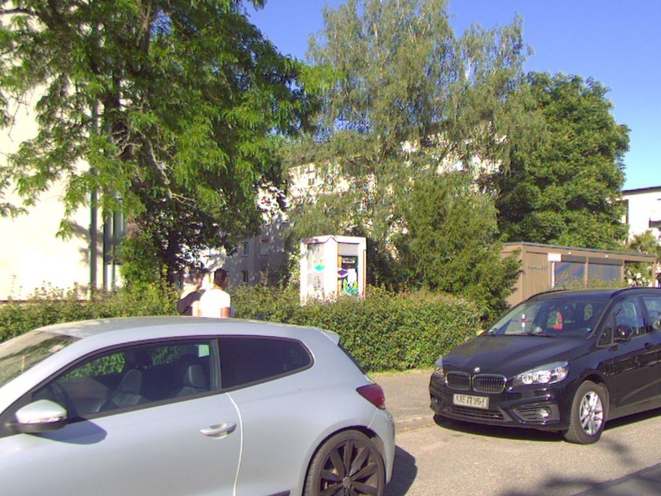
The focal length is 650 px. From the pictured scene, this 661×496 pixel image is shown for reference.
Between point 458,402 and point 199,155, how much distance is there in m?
6.21

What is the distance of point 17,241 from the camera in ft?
56.0

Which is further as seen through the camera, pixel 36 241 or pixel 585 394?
pixel 36 241

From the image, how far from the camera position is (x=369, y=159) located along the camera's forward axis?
32247mm

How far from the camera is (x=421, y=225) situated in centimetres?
2190

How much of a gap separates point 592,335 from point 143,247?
27.0 feet

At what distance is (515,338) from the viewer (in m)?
7.39

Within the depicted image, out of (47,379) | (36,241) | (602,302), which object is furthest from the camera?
(36,241)

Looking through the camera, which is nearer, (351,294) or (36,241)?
(351,294)

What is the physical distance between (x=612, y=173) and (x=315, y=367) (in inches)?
1441

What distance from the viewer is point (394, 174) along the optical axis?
3199 centimetres

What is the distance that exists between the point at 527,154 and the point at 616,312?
29.2 metres

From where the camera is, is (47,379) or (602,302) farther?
(602,302)

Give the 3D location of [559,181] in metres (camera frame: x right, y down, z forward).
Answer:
(12.60, -3.44, 36.97)

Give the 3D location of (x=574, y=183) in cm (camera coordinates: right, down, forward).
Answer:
(1269, -316, 3505)

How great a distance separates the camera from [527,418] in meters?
6.57

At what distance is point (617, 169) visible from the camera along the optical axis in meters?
37.3

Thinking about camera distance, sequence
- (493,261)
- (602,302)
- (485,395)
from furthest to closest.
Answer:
(493,261) → (602,302) → (485,395)

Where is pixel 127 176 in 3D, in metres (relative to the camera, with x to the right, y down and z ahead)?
(-3.81, -1.27, 12.16)

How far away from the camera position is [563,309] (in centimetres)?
897

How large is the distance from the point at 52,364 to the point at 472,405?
476 centimetres

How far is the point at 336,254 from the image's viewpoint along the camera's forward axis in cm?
1364

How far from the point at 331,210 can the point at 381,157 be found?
425 centimetres
